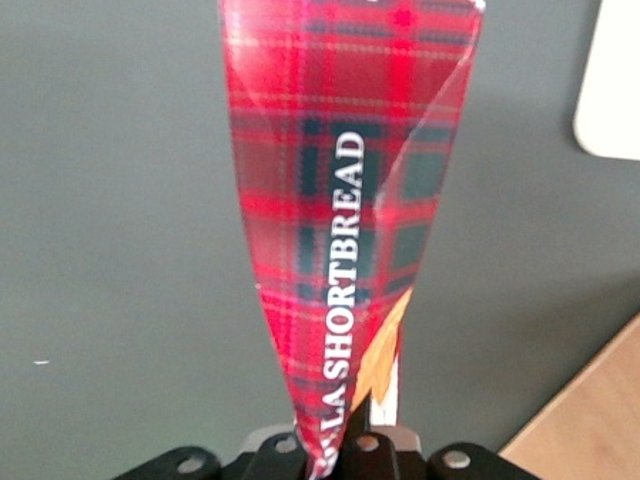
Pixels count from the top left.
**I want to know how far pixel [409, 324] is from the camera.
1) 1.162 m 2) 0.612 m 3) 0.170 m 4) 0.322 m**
2

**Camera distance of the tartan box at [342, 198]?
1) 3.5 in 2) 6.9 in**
1

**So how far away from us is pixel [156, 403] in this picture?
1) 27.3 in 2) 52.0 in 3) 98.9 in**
1

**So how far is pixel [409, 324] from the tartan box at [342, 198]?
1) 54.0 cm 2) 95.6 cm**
1

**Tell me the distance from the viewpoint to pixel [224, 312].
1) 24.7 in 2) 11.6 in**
1

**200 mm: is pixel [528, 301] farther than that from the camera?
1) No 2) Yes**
2

